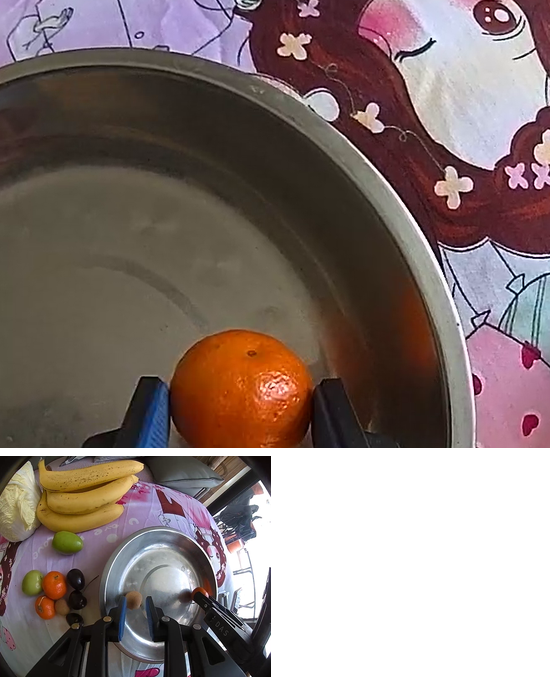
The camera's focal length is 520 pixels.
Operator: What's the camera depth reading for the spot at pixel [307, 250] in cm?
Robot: ~15.6 centimetres
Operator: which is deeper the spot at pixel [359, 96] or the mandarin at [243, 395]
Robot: The spot at pixel [359, 96]
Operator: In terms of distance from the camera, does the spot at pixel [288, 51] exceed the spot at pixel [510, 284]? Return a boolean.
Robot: True
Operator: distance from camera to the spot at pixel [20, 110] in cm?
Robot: ~16.3 centimetres
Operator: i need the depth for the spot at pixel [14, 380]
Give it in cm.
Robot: ~15.3 centimetres
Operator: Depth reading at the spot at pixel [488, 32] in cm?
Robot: ~18.4 centimetres
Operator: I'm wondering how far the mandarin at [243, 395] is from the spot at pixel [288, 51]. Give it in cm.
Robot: ~12.7 centimetres
